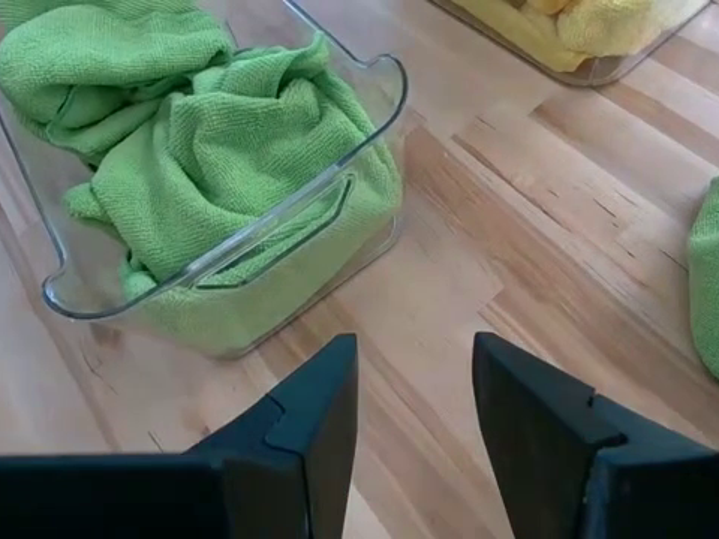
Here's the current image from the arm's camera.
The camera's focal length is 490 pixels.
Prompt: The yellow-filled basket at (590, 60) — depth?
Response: Around 30.5 cm.

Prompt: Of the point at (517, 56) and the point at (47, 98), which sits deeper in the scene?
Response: That would be the point at (517, 56).

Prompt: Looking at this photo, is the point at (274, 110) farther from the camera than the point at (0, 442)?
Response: no

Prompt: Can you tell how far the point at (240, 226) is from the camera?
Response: Maybe 22.4 cm.

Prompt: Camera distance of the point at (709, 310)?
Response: The point at (709, 310) sits about 21.8 cm away.

